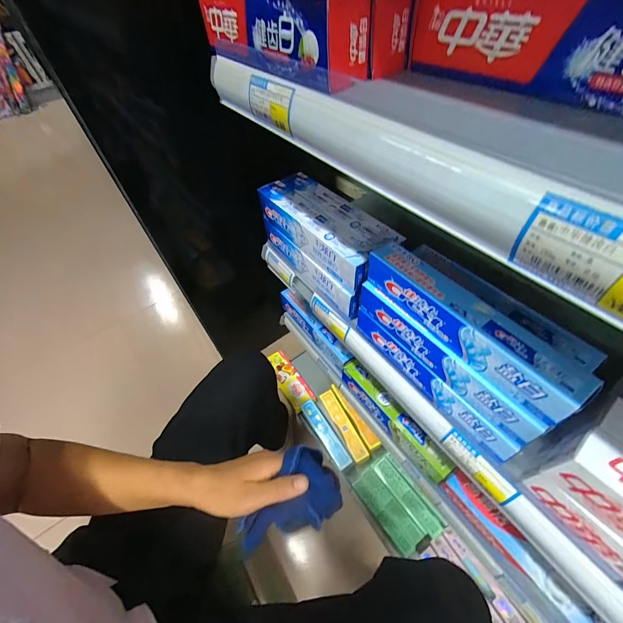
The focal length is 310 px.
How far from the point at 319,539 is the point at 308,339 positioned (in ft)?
1.699

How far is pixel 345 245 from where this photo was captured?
35.4cm

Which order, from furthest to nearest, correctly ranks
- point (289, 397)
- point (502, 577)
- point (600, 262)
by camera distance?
point (289, 397) > point (502, 577) > point (600, 262)

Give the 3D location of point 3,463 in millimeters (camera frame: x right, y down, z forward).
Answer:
(-311, 154, 308)

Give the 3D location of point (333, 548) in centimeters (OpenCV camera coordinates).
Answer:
(5.2, 56.7, 73.0)

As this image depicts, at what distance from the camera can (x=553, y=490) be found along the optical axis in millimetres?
236

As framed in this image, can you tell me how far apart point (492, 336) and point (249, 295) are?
3.640ft

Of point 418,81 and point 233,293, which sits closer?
point 418,81

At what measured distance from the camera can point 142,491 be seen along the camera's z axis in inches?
12.38

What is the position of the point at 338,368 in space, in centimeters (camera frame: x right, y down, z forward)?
(5.2, 11.0, 58.5)

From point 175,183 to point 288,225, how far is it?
2.876 ft

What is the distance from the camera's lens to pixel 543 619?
362 millimetres

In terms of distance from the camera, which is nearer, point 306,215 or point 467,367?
point 467,367

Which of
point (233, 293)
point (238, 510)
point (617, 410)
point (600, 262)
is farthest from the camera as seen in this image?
point (233, 293)

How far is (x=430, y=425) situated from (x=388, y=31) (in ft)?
1.136

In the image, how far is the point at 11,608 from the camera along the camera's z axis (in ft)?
0.621

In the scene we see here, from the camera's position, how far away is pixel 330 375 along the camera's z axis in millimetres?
594

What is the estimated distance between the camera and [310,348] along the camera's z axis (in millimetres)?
633

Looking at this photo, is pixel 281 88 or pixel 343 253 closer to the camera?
pixel 281 88

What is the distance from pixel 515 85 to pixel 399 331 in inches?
8.25

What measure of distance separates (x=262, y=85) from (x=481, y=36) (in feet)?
0.560

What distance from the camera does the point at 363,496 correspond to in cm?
61.6

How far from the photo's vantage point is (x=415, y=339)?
0.300 metres
